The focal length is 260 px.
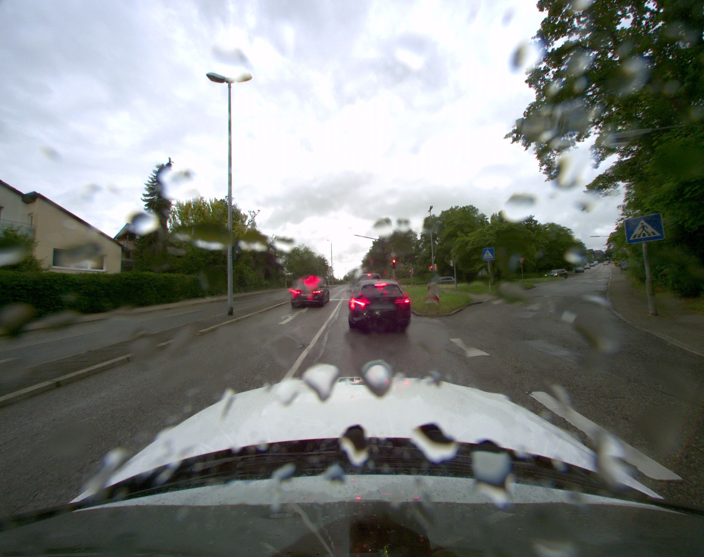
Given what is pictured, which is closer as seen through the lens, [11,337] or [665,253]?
[11,337]

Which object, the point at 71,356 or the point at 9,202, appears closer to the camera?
the point at 71,356

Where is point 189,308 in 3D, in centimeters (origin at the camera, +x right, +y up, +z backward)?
(-1035, -191, -1625)

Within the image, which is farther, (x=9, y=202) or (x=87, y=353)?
(x=9, y=202)

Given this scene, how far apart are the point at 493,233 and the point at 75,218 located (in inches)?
1327

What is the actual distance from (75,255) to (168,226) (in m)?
7.76

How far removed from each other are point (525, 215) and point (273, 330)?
183 ft

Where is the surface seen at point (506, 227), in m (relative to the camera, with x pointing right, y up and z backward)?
(11.69, 3.82, -20.66)

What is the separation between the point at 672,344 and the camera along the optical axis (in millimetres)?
5339

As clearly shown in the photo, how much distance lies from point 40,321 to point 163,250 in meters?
18.9

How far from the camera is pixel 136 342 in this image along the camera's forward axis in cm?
626

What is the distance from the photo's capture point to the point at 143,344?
604cm

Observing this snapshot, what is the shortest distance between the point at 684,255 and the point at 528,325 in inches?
296

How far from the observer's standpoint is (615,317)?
8492mm

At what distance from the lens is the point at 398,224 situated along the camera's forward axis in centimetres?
6414

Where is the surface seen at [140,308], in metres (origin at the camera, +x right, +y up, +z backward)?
(-13.78, -1.94, -16.74)

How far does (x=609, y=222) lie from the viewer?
9169mm

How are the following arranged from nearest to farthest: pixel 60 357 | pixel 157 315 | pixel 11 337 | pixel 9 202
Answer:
pixel 60 357
pixel 11 337
pixel 157 315
pixel 9 202

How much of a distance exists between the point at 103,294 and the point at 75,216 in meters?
12.1

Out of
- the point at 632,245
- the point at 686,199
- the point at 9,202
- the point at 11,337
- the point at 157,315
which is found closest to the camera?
the point at 686,199

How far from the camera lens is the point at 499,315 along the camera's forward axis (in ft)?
31.8

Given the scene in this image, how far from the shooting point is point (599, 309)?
10.3 meters

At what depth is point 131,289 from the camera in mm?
16707
